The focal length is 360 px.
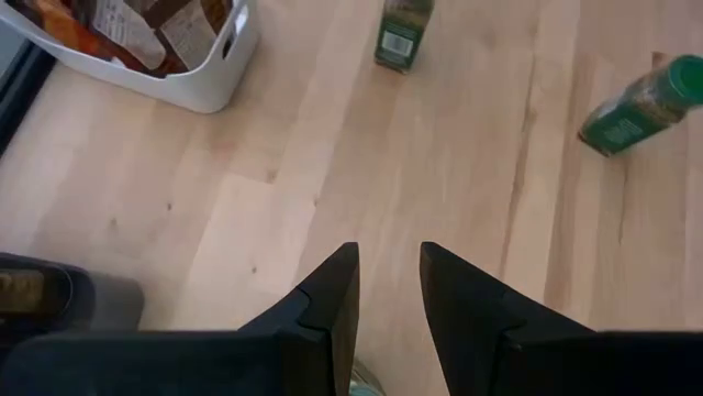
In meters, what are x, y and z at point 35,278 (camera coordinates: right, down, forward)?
(-0.241, 0.058, 0.266)

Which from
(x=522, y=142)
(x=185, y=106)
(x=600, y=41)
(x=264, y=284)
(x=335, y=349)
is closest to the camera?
(x=335, y=349)

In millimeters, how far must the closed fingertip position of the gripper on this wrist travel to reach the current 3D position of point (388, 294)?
230

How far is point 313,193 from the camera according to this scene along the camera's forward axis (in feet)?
1.142

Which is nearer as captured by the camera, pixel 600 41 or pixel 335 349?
pixel 335 349

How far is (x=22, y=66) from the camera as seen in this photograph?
1.123 feet

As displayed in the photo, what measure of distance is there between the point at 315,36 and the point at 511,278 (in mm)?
325

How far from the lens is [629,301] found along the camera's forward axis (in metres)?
0.344

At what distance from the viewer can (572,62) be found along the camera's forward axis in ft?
1.347

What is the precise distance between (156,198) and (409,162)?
0.811ft

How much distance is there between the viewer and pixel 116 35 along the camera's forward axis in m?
0.273

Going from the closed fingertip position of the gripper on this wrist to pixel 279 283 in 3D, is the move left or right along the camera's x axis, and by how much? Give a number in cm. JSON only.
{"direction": "left", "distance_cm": 7.8}

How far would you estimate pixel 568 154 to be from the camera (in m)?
0.380

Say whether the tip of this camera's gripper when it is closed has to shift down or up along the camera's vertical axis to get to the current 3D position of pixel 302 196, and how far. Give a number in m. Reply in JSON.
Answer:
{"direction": "up", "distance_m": 0.025}

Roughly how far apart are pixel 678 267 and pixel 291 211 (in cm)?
39.3

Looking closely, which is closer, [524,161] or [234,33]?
[234,33]

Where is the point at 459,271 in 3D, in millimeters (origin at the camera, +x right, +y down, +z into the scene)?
(25, 16, 83)

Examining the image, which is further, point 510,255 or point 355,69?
point 355,69

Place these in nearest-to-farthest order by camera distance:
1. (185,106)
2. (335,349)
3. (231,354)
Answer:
(231,354), (335,349), (185,106)

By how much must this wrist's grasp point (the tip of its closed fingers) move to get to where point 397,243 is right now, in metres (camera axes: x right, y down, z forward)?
(0.031, 0.020, 0.232)

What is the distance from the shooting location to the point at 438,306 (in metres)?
0.086

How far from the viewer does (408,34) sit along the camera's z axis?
0.331m

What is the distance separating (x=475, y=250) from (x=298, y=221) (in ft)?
0.568

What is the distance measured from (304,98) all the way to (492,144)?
204mm

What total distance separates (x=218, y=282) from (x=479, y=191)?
266mm

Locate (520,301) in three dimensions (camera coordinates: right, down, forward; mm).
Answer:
(31, 19, 67)

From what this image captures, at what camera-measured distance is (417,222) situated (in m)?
0.348
